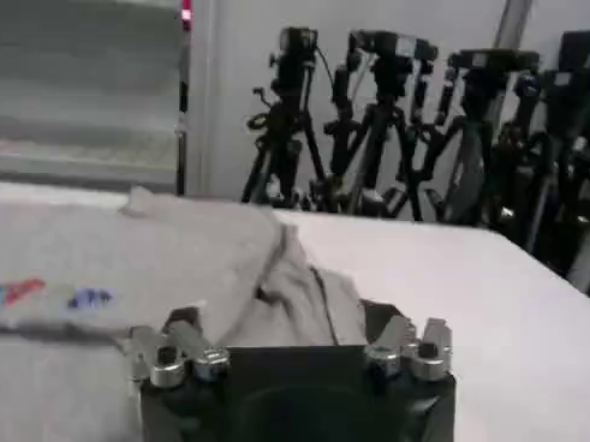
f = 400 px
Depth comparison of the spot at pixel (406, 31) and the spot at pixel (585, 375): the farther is the spot at pixel (406, 31).
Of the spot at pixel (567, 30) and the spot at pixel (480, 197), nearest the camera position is the spot at pixel (480, 197).
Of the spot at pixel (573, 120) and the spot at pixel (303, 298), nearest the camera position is the spot at pixel (303, 298).
